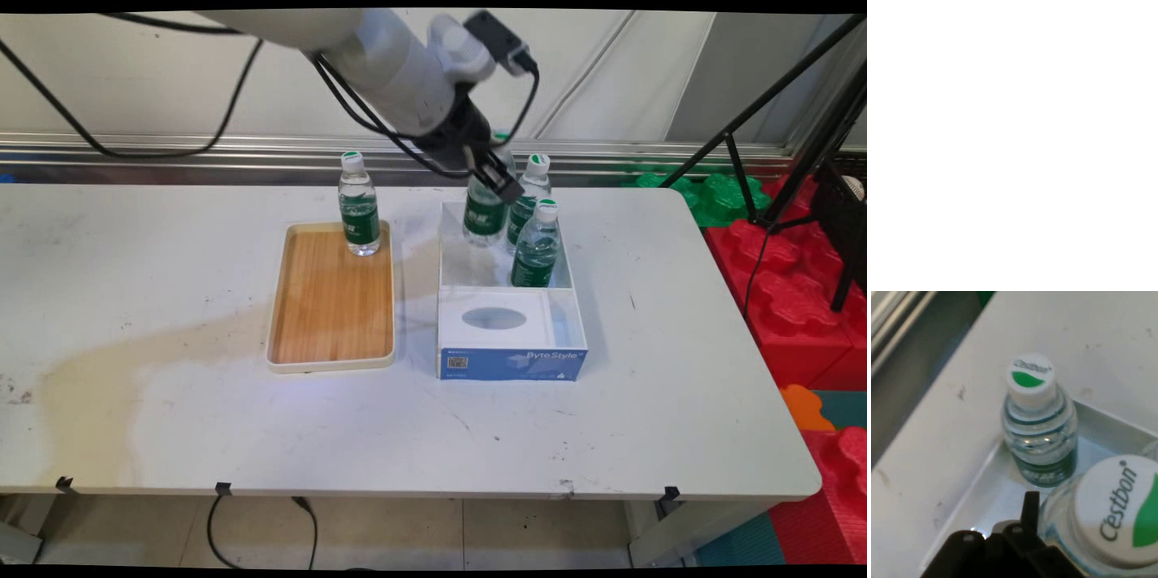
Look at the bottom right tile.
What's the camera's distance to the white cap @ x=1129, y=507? roughly 13.5 cm
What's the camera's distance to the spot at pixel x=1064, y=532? roughly 14.4 cm
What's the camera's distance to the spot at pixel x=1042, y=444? roughly 30.6 cm
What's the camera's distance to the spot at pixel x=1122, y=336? roughly 48.5 cm
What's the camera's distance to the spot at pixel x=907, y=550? roughly 42.3 cm
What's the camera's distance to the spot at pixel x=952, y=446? roughly 46.2 cm
